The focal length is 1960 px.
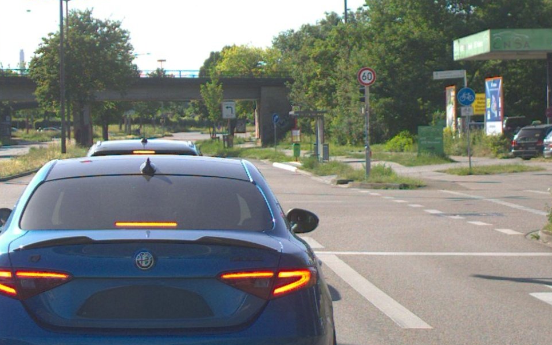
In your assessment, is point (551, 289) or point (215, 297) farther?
point (551, 289)

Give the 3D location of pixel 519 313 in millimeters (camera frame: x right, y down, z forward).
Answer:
(2141, 1236, 17398)

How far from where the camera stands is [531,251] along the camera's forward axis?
2595 centimetres

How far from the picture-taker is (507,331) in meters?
15.8

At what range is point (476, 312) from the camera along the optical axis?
57.1ft

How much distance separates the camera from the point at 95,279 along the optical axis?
9005 mm

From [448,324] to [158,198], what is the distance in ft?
22.9

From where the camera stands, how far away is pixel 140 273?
9004 mm

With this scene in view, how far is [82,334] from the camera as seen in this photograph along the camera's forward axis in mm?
9032

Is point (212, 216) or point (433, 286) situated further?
point (433, 286)

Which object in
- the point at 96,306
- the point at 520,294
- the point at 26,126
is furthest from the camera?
the point at 26,126

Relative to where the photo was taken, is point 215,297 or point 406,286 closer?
point 215,297

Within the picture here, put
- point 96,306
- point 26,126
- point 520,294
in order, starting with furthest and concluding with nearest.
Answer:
point 26,126 → point 520,294 → point 96,306

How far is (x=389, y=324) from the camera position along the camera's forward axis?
1602 centimetres

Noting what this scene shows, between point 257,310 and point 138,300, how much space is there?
0.57 m

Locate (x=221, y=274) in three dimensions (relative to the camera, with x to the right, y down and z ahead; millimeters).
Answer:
(-249, 466, 9035)

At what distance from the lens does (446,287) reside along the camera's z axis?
2028cm

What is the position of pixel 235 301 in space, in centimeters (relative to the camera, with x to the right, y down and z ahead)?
(-19, 59, 904)

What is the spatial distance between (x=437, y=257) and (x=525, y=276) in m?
2.93

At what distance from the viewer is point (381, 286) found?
2005 cm

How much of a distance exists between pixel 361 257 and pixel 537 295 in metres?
5.41

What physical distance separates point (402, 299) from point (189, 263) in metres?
9.81

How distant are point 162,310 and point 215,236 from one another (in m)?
0.49
